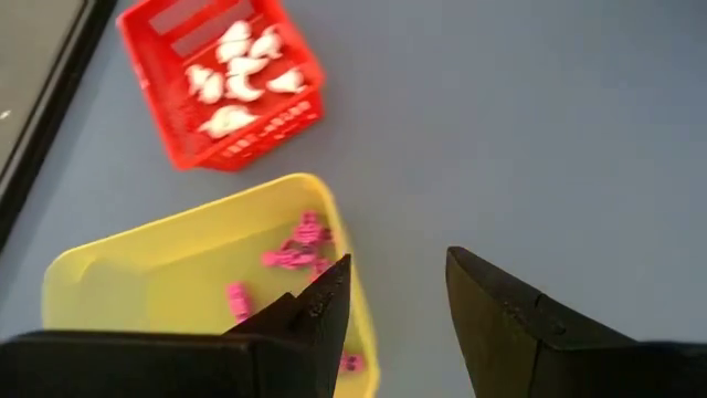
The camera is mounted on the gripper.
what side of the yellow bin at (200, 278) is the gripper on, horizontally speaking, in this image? right
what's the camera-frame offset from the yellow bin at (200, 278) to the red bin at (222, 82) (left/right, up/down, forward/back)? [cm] right: 0.4 centimetres, up: 15.7 centimetres, forward: 3.4 centimetres
